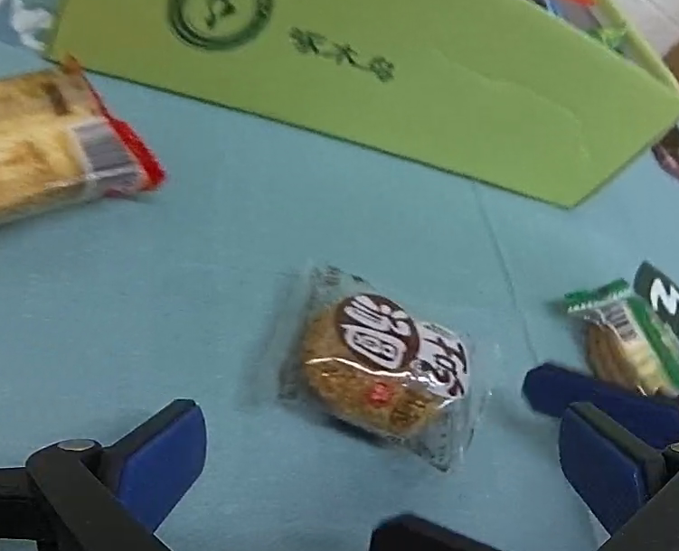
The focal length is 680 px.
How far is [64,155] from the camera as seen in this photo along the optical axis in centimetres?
16.9

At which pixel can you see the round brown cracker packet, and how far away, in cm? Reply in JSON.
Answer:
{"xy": [385, 378], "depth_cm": 17.6}

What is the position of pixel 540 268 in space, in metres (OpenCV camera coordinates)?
(0.092, -0.003, 0.301)

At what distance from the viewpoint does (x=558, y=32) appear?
0.243 metres

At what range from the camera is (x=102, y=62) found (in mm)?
216

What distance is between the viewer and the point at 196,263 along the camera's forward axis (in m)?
0.200

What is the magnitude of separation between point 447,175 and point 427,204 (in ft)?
0.097

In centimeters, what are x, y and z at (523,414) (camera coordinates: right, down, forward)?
(6.7, 5.2, 23.9)

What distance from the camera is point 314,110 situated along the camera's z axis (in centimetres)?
25.7

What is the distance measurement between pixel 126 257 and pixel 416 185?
0.460ft

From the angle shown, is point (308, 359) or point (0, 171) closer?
point (0, 171)

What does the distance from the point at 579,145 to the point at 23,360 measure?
25.8 cm

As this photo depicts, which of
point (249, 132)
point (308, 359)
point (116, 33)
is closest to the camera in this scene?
point (308, 359)

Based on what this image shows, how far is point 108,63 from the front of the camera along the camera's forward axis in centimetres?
21.8

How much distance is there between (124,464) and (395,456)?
11.0 centimetres

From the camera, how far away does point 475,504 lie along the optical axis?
0.202 m

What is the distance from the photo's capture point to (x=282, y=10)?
215mm

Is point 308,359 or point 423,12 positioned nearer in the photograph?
point 308,359
